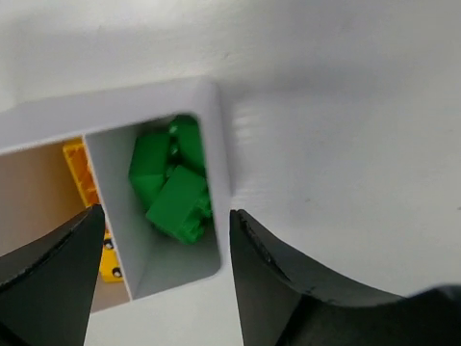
### How far ahead, along the approach direction, is the small green plastic brick at (180, 210) from the gripper fingers?
2.4 centimetres.

### In this image, how far are the gripper's fingertips from the green lego at (185, 131)?
A: 11.8 centimetres
B: 6.6 centimetres
B

### Is the small green plastic brick at (180, 210) on the gripper's line, within 2 centimetres?
A: No
B: Yes
A

